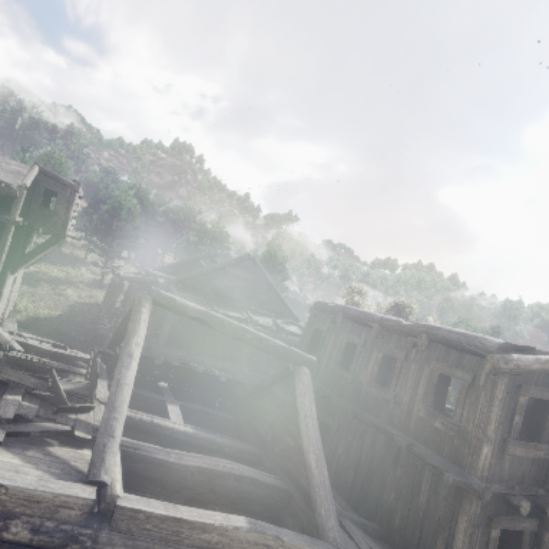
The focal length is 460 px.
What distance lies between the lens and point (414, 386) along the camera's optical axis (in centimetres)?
1268

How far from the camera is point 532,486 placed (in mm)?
11048

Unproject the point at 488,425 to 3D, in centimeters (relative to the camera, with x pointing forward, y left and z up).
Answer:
(1053, -447, -317)

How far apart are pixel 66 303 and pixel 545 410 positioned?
3095 cm

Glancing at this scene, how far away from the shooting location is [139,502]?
304 inches

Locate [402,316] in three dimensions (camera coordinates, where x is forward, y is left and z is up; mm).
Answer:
(30538, -7963, -2569)

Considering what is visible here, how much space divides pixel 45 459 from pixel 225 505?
168 inches

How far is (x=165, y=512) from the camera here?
25.3 ft

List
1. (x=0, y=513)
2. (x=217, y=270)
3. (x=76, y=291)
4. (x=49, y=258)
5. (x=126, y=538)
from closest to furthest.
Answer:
1. (x=0, y=513)
2. (x=126, y=538)
3. (x=217, y=270)
4. (x=76, y=291)
5. (x=49, y=258)

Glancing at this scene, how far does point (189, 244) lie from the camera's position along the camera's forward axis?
2116 inches

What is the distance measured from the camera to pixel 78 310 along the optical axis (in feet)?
107

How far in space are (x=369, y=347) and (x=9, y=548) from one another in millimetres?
10825

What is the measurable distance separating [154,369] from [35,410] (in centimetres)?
555

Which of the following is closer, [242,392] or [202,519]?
[202,519]

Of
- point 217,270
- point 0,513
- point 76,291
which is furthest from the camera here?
point 76,291

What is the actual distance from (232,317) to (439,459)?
50.2 ft

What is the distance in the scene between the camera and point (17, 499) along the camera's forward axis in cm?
687

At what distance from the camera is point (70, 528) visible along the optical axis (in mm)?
7132

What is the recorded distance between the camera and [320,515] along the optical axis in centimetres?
952

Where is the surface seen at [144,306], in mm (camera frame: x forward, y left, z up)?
(11560, 3389, -795)

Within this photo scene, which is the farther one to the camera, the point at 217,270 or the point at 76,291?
the point at 76,291

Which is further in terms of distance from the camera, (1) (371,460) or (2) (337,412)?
(2) (337,412)

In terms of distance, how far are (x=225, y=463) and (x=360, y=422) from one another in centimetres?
497
